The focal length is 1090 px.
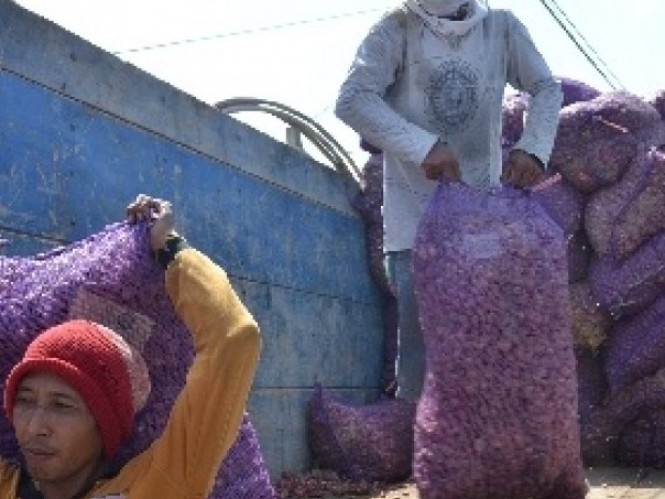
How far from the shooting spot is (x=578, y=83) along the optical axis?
4.60 meters

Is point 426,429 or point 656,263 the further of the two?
point 656,263

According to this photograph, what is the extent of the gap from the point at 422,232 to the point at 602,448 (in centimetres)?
190

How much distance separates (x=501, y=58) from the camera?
3.13 metres

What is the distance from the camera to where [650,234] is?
425 centimetres

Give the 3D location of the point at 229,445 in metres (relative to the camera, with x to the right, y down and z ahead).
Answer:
(-0.14, 0.26, 1.45)

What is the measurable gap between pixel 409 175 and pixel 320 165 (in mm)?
1455

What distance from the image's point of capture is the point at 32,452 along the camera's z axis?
4.62 feet

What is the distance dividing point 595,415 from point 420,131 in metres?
1.87

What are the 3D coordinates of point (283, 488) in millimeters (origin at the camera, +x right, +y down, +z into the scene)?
(-161, 786, 3578)

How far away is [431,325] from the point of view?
2698mm

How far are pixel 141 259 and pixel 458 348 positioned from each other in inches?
48.0

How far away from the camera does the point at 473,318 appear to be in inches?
103

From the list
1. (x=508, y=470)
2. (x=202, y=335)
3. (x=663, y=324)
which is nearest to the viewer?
(x=202, y=335)

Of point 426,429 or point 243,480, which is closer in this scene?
point 243,480

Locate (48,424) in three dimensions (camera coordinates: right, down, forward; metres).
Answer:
(-0.36, 0.22, 1.40)

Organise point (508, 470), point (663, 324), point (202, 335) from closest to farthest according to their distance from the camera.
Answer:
point (202, 335), point (508, 470), point (663, 324)

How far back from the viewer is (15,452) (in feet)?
5.34

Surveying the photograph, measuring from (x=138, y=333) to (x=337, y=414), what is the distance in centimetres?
248

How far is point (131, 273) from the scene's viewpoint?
5.21 feet

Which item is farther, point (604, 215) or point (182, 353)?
point (604, 215)

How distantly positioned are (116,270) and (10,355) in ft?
0.67

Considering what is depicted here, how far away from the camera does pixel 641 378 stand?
415 cm
